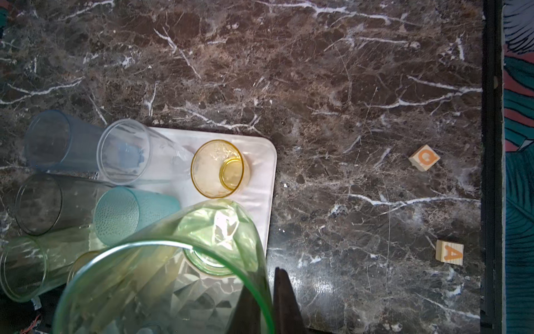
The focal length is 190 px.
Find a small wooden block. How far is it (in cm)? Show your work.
Position in the image: (449, 251)
Edges: (447, 262), (451, 242)
Size in pixels = √((451 - 447)² + (262 - 242)²) = 20 px
Physical size ≈ 3.0 cm
Distance from the camera = focal length · physical size / size in pixels = 190 · 3.0 / 20 = 28.5 cm
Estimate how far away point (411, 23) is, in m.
0.34
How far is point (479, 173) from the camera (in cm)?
30.7
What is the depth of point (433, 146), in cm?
32.1
